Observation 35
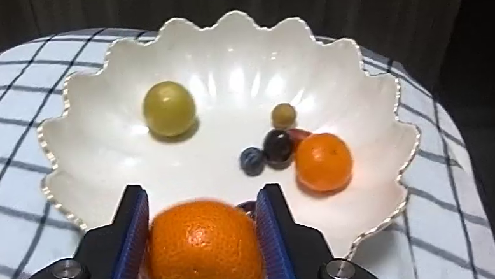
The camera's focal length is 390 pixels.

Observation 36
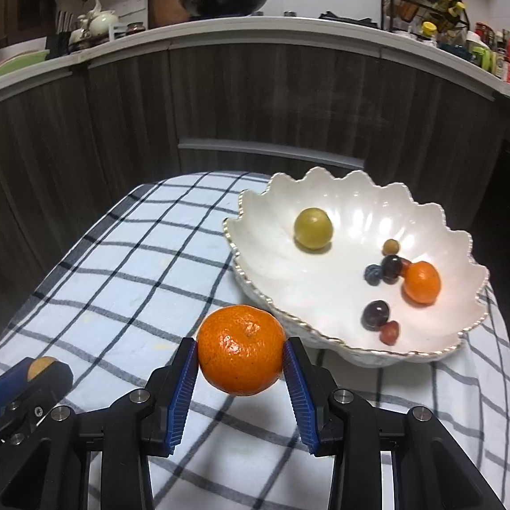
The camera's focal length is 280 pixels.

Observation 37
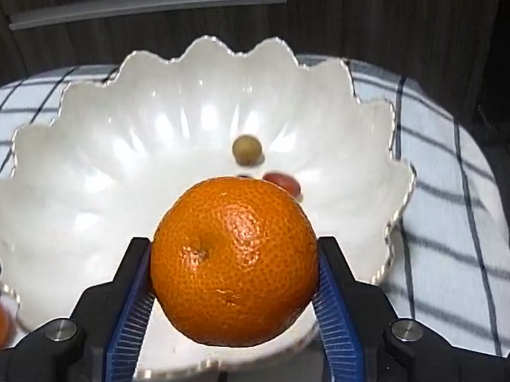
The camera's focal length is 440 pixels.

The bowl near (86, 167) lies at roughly 344 mm from the camera.
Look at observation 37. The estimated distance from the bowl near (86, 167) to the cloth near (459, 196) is 294 mm.
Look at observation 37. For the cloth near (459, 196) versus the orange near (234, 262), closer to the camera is the orange.
